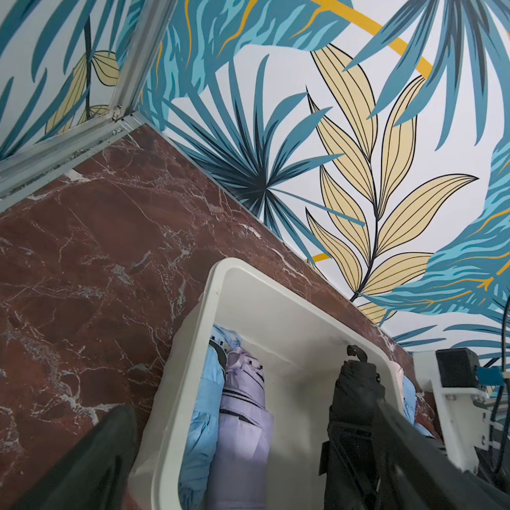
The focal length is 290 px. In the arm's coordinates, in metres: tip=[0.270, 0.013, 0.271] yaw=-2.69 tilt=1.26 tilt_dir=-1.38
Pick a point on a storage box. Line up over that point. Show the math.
Storage box: pixel (298, 341)
Spot straight below the gripper: (61, 475)
Gap right in the picture ≈ 0.219 m
Gap up in the picture ≈ 0.145 m
Picture right, in the arm's axes = (cos(yaw), sin(yaw)) = (cos(-2.69), sin(-2.69)) = (-0.900, -0.436)
Picture up, in the arm's axes = (-sin(yaw), cos(yaw)) = (0.436, -0.900)
Move = gap right · picture right + gap up · picture up = 0.219 · (-0.900, -0.436) + 0.145 · (0.436, -0.900) = (-0.134, -0.226) m
New position = tip + move = (0.270, 0.013) + (-0.134, -0.226) = (0.136, -0.213) m
Length of the move = √((-0.134)² + (-0.226)²) = 0.263 m
Lined up before moving (within 0.02 m)? 0.263 ≥ 0.02, so no
